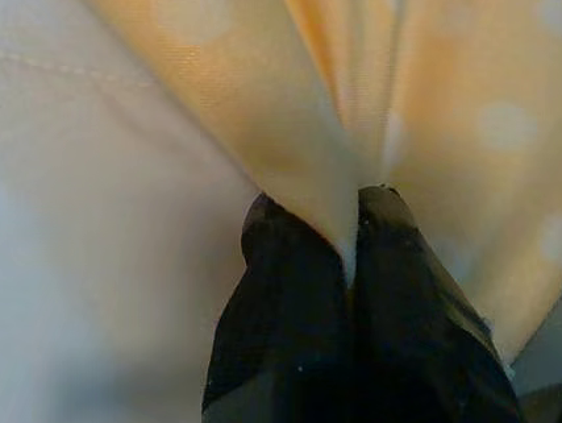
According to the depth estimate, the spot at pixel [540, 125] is 10.5 centimeters from the camera.
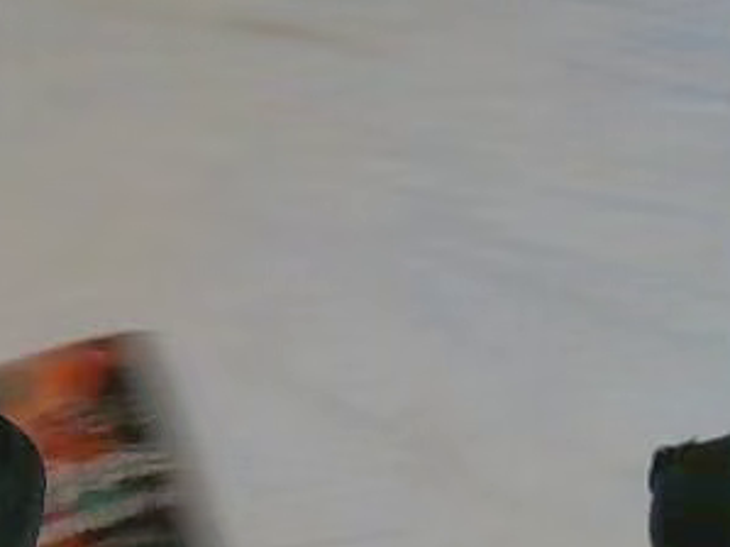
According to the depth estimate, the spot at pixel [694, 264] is 43.9 centimeters from the camera.
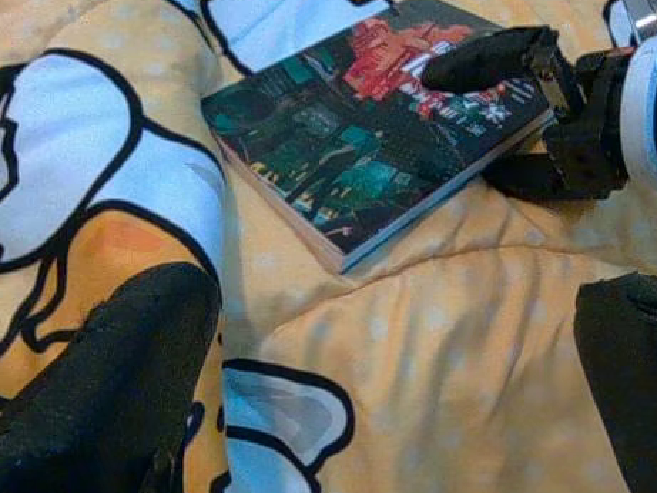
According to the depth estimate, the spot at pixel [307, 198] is 30.2 centimeters from the camera.
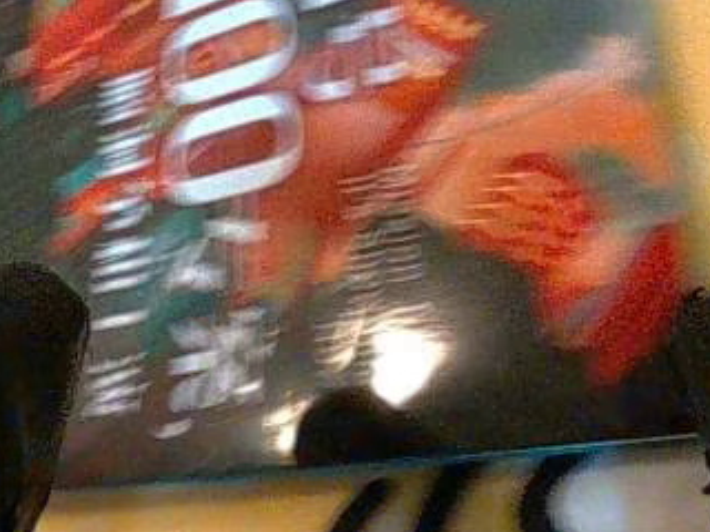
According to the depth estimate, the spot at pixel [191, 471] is 13.5 centimeters from the camera.
